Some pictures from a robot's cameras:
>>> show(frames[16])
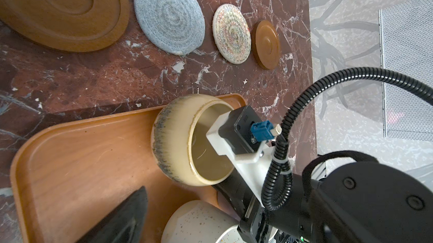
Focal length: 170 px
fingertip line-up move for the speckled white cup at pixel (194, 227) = Left: 3.7 centimetres and down: 12.8 centimetres
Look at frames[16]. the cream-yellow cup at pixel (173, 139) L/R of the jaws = Left
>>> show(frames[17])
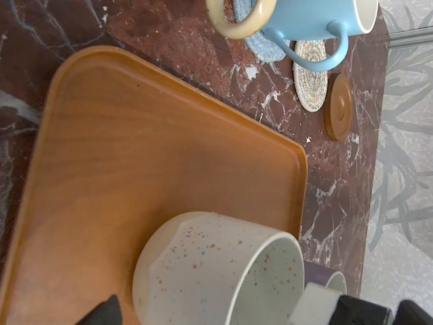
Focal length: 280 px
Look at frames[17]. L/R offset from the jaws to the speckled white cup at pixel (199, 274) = Left: 3.0 centimetres
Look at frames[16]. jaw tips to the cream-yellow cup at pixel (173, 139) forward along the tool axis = 7.4 centimetres
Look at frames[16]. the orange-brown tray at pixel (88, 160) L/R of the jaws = Left
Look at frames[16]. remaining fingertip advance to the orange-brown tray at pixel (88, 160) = 7.7 centimetres
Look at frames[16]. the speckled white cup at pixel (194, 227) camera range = 20.4 centimetres
